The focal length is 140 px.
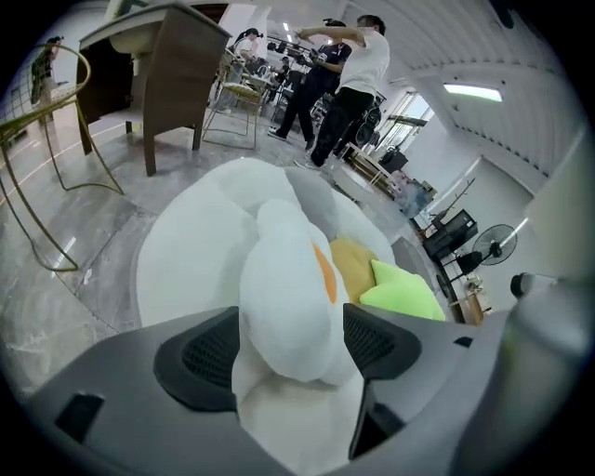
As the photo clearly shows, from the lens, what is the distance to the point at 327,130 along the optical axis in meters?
1.041

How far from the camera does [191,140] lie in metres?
0.796

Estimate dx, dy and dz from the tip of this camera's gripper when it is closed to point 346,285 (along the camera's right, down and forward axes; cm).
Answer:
(15.5, 8.8, 28.8)

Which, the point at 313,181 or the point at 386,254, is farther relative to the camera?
the point at 386,254

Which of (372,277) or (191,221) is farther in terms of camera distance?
(372,277)

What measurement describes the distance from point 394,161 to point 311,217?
447.8 centimetres

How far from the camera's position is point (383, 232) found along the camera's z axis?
1.305 m

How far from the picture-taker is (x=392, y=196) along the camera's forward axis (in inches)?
122.61

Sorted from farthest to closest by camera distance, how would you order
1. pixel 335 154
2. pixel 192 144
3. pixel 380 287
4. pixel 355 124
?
pixel 335 154 → pixel 355 124 → pixel 192 144 → pixel 380 287

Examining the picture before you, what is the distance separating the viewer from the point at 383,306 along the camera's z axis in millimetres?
345

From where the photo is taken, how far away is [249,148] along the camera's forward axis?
109.4 centimetres

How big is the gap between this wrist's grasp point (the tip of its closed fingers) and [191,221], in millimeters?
145

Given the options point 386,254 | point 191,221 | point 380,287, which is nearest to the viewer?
point 191,221

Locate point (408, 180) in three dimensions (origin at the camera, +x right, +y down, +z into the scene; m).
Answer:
(2.912, -1.468, 2.773)

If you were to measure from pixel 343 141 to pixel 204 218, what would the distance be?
10.916 ft

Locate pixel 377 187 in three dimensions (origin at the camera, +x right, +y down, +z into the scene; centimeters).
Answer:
(211.3, -128.6, 303.7)

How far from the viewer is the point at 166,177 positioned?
20.52 inches

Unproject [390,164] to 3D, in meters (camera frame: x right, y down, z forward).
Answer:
(2.795, -2.158, 3.259)

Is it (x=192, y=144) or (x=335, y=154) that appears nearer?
(x=192, y=144)

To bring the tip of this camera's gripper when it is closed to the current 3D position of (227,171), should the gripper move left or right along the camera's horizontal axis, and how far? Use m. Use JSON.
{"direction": "left", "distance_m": 0.123}

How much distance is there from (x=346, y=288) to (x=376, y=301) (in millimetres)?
99

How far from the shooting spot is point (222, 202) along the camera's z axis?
0.176m

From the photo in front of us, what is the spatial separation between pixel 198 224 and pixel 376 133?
316.38 inches

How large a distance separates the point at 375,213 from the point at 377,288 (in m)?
1.468

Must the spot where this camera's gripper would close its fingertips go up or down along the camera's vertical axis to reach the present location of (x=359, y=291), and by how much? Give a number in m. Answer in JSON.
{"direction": "down", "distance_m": 0.111}

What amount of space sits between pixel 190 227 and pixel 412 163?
5.330 meters

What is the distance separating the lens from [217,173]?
8.18 inches
